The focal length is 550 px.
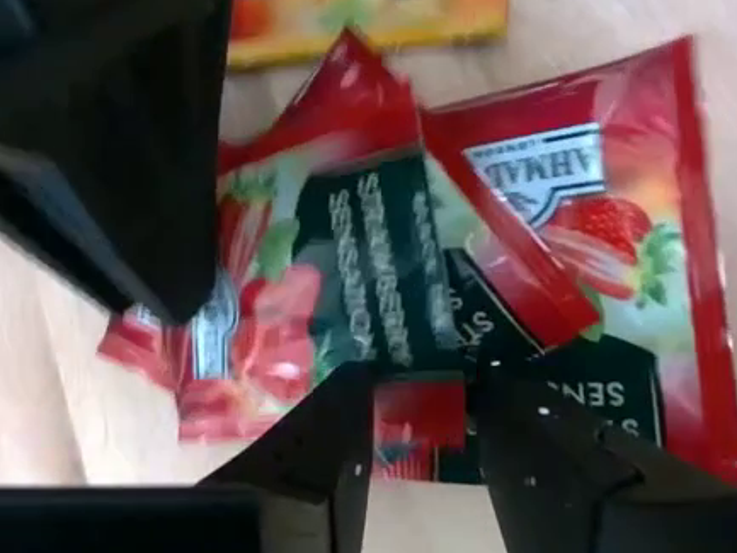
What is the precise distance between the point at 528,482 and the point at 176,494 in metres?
0.057

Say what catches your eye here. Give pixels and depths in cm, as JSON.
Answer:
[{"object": "orange-yellow sachet", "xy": [368, 7], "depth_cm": 11.8}]

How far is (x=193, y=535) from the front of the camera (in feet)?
0.116

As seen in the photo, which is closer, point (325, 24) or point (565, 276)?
point (565, 276)

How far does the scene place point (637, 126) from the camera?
3.76 inches

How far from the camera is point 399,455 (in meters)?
0.110

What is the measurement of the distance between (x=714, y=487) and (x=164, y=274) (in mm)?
94

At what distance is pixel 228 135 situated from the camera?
135 mm

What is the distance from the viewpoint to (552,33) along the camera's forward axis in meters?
0.105

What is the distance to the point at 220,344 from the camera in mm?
127

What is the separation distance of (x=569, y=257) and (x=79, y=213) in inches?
3.26

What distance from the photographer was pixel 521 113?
0.337 ft

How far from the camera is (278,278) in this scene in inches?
4.67

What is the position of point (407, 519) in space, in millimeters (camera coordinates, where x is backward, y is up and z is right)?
(-114, -51, 8)

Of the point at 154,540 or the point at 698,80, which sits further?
the point at 698,80

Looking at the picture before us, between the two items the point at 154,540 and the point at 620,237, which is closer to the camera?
the point at 154,540

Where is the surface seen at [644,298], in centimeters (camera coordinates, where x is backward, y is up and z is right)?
(-9.4, -0.4, 4.7)

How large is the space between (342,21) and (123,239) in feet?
0.217
